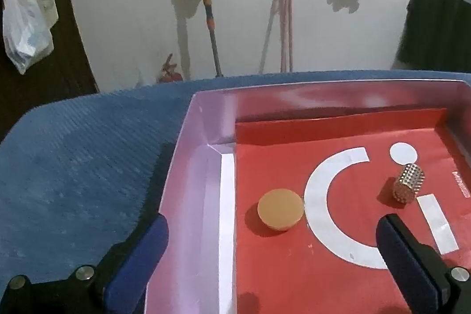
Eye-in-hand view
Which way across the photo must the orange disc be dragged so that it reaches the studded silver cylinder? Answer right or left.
right
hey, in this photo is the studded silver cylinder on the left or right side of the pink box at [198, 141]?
right
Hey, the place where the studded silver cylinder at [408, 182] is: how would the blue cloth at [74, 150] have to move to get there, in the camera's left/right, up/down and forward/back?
right: 38.8 centimeters, then down: 2.4 centimeters, then back: 7.8 centimeters
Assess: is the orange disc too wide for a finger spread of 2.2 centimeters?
yes
